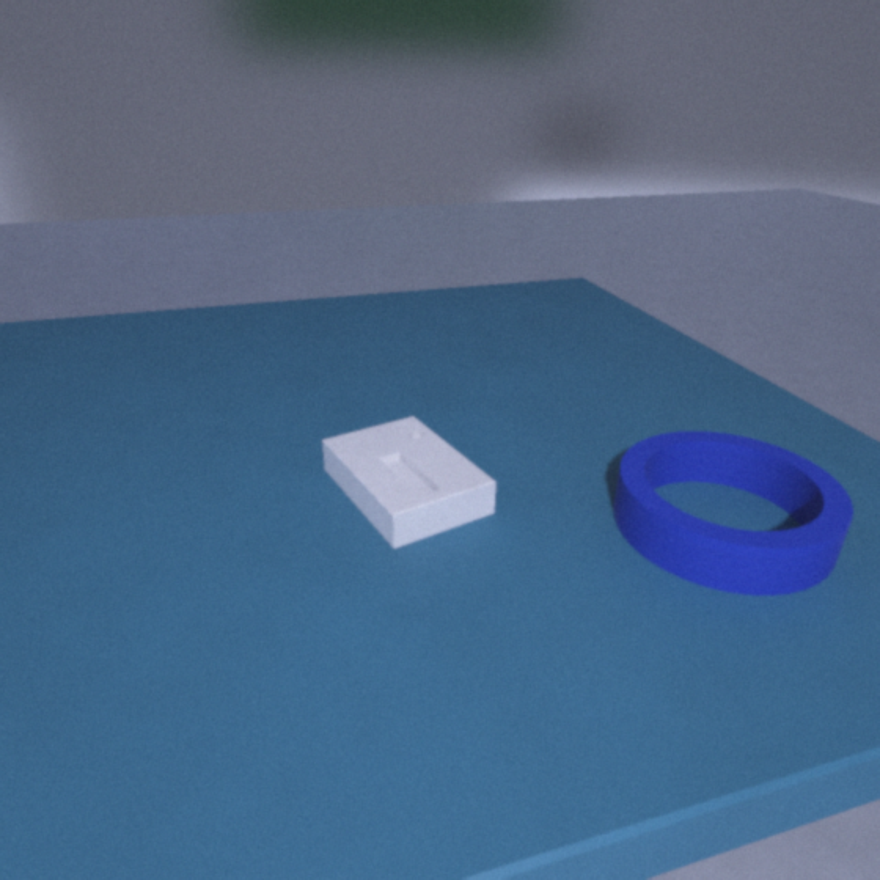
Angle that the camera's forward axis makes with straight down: 61 deg
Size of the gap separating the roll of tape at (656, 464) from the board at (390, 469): 5.7 cm
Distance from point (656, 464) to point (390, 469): 13.2 cm
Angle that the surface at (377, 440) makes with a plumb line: 90 deg
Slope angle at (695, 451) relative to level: 90 deg
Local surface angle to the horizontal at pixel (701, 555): 90 deg
